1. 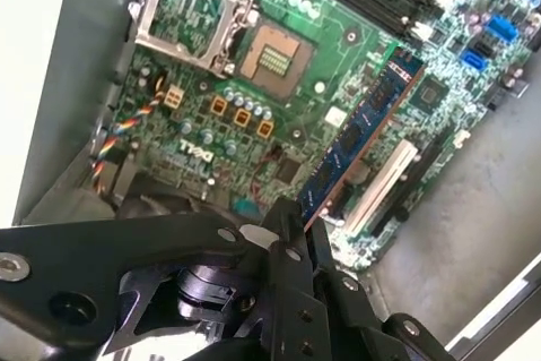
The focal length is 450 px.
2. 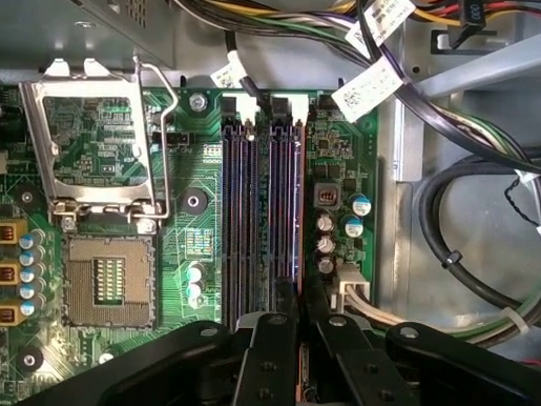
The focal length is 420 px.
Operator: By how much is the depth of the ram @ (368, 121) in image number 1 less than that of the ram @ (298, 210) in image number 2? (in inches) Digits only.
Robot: 1.1
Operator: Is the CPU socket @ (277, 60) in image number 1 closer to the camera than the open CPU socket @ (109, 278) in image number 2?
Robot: No
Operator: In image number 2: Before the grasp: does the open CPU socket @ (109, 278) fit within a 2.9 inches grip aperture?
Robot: Yes
